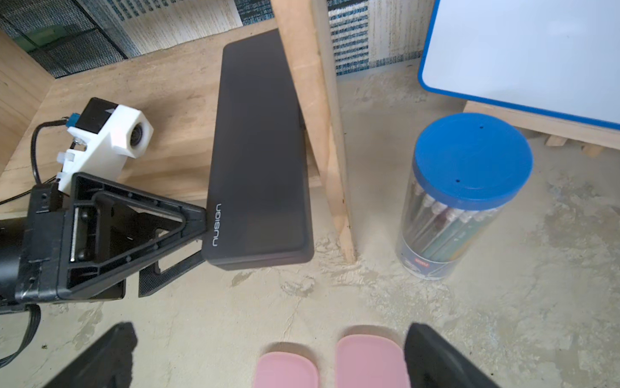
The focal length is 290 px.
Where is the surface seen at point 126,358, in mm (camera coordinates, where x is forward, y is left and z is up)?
(87, 59, -49)

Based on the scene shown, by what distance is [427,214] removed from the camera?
0.242 metres

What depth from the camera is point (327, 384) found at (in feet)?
1.135

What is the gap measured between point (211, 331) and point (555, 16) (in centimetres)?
50.5

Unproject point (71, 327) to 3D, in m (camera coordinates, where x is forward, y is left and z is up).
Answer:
(0.423, 0.387, -0.201)

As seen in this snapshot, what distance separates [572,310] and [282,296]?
312 mm

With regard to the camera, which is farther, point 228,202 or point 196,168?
point 196,168

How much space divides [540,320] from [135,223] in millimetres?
409

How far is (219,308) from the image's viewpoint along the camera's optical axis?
401 mm

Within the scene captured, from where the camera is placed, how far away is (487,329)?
349 mm

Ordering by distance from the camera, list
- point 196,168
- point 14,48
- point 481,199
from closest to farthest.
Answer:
point 481,199, point 196,168, point 14,48

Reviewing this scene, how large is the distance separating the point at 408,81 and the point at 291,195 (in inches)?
16.65

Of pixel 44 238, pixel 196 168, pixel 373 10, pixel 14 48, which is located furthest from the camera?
pixel 373 10

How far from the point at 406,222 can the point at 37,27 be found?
69.1cm

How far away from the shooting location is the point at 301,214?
7.09 inches

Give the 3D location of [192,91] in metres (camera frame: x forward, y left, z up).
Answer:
(0.287, 0.126, 0.102)

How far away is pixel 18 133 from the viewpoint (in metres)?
0.305

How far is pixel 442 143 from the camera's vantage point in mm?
220

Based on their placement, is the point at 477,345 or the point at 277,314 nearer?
the point at 477,345

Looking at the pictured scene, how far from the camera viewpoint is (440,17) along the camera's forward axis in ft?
1.133

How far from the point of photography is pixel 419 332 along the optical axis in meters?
0.095

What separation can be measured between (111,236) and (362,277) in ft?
0.985

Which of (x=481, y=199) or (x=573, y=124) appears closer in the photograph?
(x=481, y=199)
